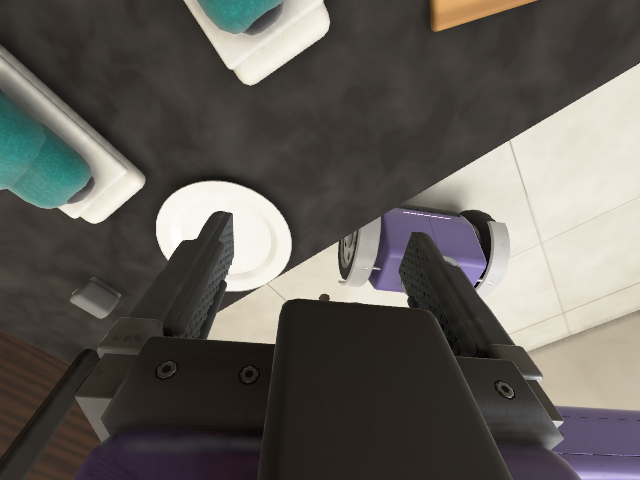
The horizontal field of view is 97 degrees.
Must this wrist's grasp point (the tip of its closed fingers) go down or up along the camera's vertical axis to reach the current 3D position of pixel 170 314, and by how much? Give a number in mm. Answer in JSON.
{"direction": "down", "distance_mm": 21}

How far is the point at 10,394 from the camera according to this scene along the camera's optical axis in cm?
120.1

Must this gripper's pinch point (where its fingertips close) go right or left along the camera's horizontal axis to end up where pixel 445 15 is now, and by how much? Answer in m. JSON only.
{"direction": "right", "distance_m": 0.108}

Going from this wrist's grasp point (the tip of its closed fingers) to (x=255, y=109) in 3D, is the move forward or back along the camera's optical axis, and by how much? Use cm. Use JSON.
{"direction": "forward", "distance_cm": 13.8}

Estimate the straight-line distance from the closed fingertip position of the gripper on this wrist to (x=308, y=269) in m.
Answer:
1.238

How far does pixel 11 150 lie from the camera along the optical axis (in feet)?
0.773

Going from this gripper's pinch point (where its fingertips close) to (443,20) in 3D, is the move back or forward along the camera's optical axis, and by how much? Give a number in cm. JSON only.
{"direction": "forward", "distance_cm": 9.2}

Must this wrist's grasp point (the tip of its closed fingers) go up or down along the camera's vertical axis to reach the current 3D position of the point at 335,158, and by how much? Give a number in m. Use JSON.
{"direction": "up", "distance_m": 0.095}

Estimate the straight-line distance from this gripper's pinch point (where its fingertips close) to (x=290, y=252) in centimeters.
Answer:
22.6

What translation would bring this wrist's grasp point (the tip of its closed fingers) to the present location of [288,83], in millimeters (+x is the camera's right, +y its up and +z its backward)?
(-32, 158, -126)

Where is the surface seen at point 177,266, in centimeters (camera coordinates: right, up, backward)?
(-5.3, -1.0, -10.6)

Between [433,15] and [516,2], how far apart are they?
0.070 metres

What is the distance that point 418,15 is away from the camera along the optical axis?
25.8 centimetres

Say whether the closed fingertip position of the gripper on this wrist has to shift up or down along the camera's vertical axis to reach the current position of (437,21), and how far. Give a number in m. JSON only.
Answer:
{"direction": "up", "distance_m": 0.194}

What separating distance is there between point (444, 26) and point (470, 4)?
24 mm

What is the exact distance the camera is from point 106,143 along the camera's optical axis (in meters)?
0.297

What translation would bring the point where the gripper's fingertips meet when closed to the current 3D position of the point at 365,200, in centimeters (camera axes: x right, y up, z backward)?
(5.6, 5.2, -20.0)

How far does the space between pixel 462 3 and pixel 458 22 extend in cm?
1.3

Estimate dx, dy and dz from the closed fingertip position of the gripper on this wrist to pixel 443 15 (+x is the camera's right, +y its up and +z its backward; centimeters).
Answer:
(10.7, 19.7, -9.0)

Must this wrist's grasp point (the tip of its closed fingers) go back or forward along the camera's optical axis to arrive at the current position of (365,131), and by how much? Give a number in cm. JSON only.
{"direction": "forward", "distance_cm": 15.4}
